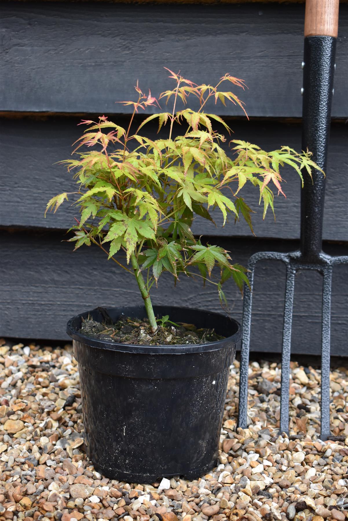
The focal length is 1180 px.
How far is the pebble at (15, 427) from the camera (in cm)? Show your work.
Opposite edges: (3, 426), (24, 426)
Actual size ≈ 2.6 cm
Apparent size = 24 - 3 = 21 px
Depth = focal length * actual size / apparent size = 1180 * 2.6 / 21 = 146.1 cm
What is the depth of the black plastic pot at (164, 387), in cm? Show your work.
Opposite edges: (154, 305), (153, 481)
Actual size ≈ 20.3 cm
Apparent size = sqrt((154 - 153)^2 + (481 - 305)^2) = 176 px
Depth = focal length * actual size / apparent size = 1180 * 20.3 / 176 = 136.1 cm
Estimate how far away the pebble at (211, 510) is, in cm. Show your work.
Opposite edges: (202, 511), (219, 507)
Actual size ≈ 2.0 cm
Apparent size = sqrt((219 - 202)^2 + (511 - 507)^2) = 17 px
Depth = focal length * actual size / apparent size = 1180 * 2.0 / 17 = 138.8 cm
